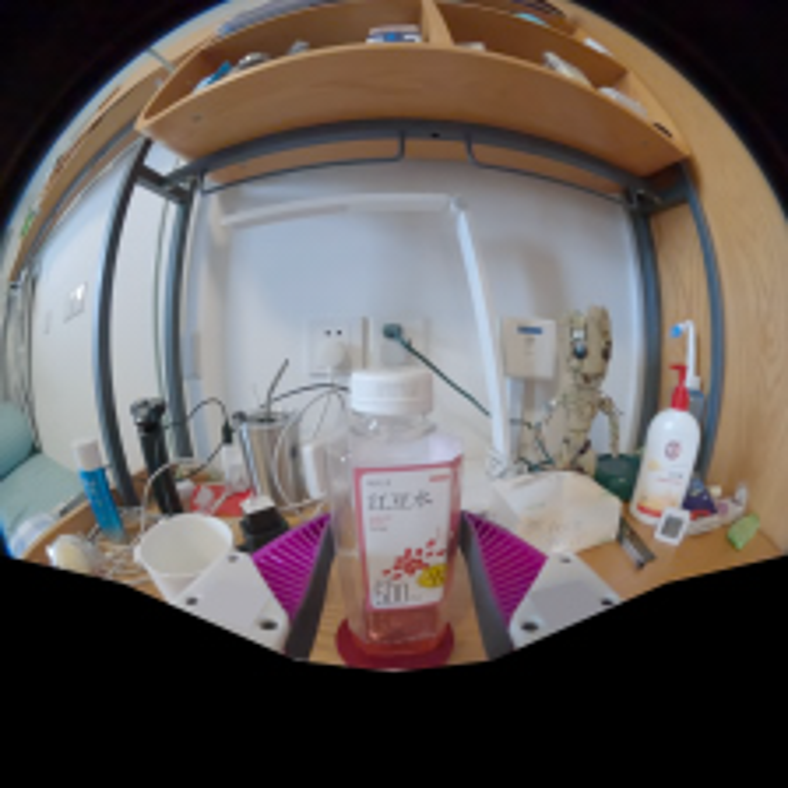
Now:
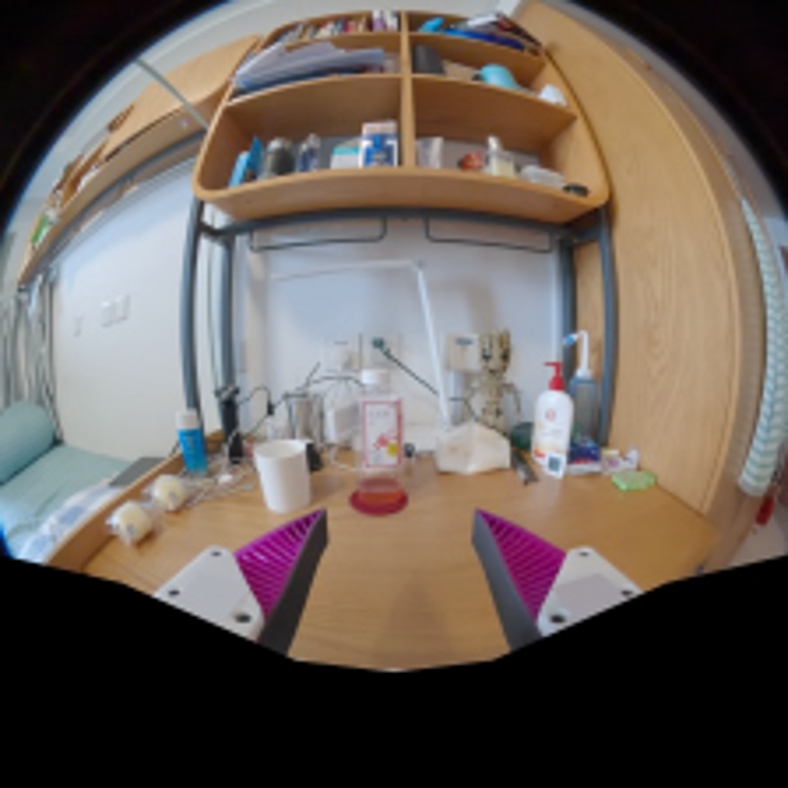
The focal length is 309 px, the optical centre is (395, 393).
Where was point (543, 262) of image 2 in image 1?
[616, 228]
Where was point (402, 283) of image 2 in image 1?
[430, 240]
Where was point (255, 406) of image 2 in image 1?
[210, 426]
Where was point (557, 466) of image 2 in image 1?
[676, 528]
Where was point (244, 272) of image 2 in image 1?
[202, 237]
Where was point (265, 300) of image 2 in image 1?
[226, 272]
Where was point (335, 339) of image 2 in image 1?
[325, 326]
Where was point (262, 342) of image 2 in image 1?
[219, 334]
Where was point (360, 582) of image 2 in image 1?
out of view
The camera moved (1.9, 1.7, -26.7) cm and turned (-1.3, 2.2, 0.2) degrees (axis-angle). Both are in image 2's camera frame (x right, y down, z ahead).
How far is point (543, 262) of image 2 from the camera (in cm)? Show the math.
Match in image 1: (616, 228)
Lens distortion: too large to triangulate
Estimated depth ≈ 68.0 cm
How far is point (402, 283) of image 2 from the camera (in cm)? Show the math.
Match in image 1: (430, 240)
Lens distortion: too large to triangulate
Estimated depth ≈ 68.0 cm
